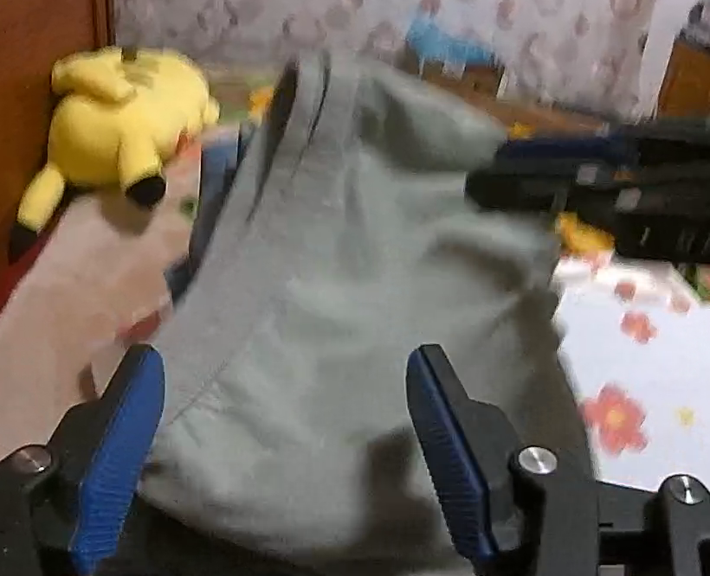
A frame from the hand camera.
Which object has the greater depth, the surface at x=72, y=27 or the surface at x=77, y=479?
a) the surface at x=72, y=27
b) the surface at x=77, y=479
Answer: a
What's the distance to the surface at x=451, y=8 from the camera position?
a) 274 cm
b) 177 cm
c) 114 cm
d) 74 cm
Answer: b
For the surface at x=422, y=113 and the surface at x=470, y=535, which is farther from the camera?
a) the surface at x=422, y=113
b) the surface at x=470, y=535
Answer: a
